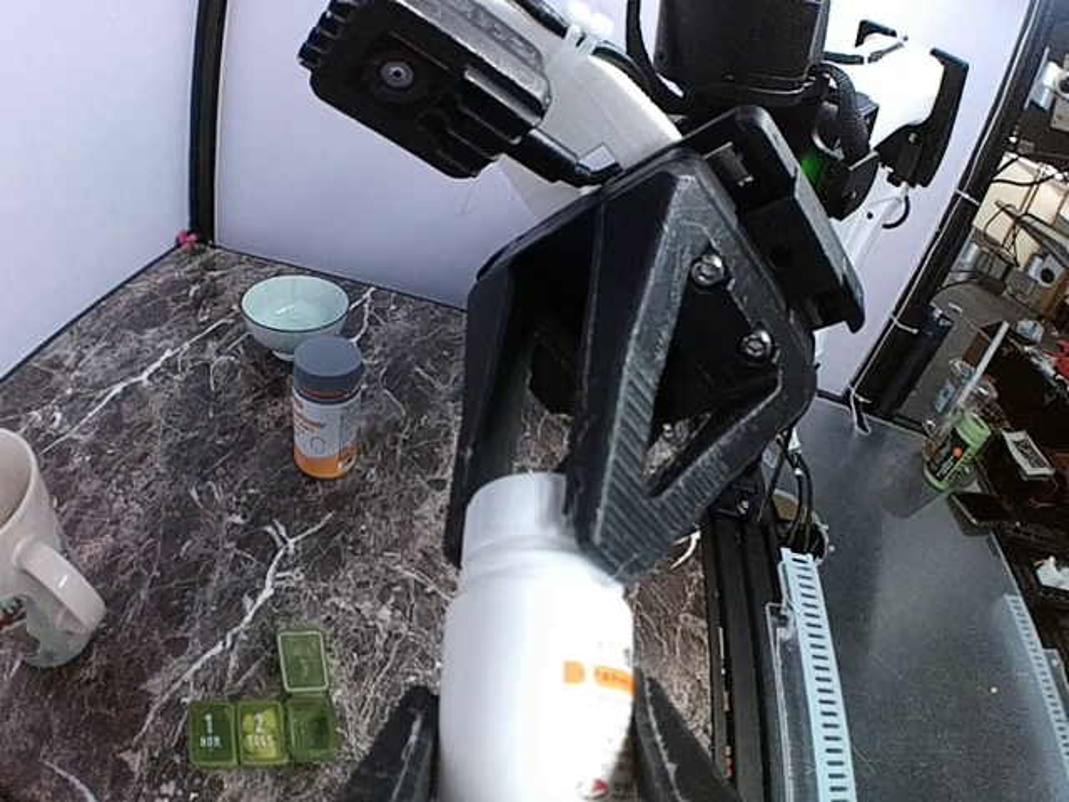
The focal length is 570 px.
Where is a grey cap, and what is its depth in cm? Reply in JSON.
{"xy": [328, 360], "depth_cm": 39.7}
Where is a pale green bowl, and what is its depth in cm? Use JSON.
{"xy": [294, 313], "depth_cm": 57.2}
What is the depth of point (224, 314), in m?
0.588
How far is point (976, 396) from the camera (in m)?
0.694
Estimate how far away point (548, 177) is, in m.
0.139
